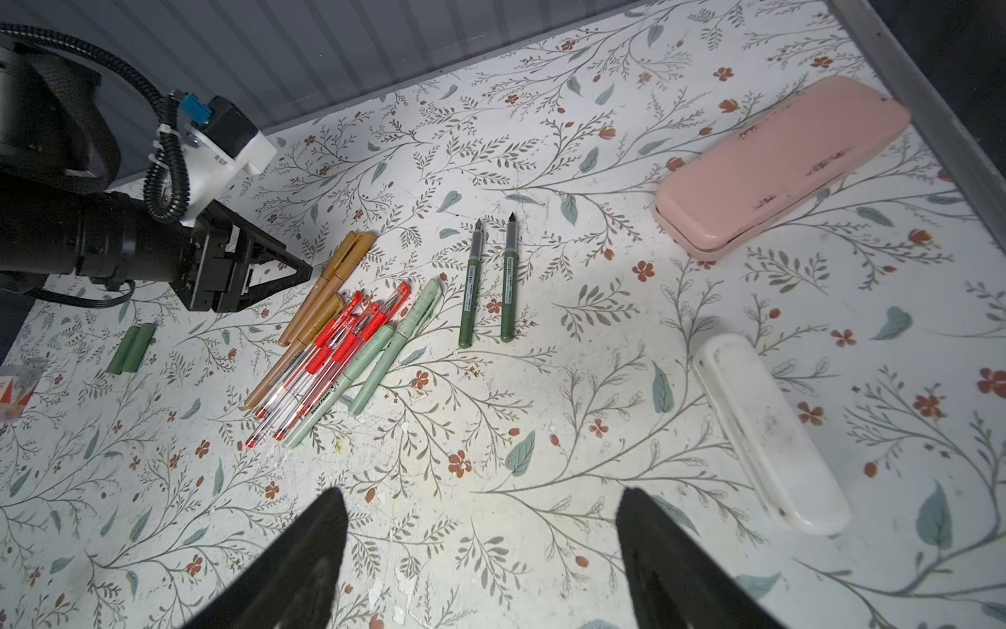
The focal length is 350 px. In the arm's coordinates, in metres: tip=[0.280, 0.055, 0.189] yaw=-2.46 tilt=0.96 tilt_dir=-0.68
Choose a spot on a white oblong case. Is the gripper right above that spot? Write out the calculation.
White oblong case: pixel (773, 430)
Going straight down, the gripper lands at: (560, 505)
Gap right in the picture ≈ 0.125 m
Gap up in the picture ≈ 0.036 m
Picture right, in the arm's axes = (cos(yaw), sin(yaw)) = (cos(-2.46), sin(-2.46)) = (-0.777, -0.630)
Picture up, in the arm's axes = (-sin(yaw), cos(yaw)) = (0.630, -0.777)
Move = gap right × picture right + gap up × picture up = 0.125 × (-0.777, -0.630) + 0.036 × (0.630, -0.777) = (-0.074, -0.107) m
Target = tip + move = (0.280, 0.055) + (-0.074, -0.107) = (0.206, -0.052) m
Length of the move = √((-0.074)² + (-0.107)²) = 0.130 m
Lined up (within 0.02 m)? 0.130 ≥ 0.02, so no
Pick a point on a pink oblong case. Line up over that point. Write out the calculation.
Pink oblong case: pixel (778, 163)
Going straight down, the gripper lands at: (560, 505)
Gap right in the picture ≈ 0.181 m
Gap up in the picture ≈ 0.210 m
Picture right, in the arm's axes = (cos(yaw), sin(yaw)) = (cos(-2.46), sin(-2.46)) = (-0.777, -0.630)
Picture up, in the arm's axes = (-sin(yaw), cos(yaw)) = (0.630, -0.777)
Move = gap right × picture right + gap up × picture up = 0.181 × (-0.777, -0.630) + 0.210 × (0.630, -0.777) = (-0.008, -0.277) m
Target = tip + move = (0.280, 0.055) + (-0.008, -0.277) = (0.272, -0.222) m
Length of the move = √((-0.008)² + (-0.277)²) = 0.277 m
Already lined up (within 0.02 m)? 0.277 ≥ 0.02, so no
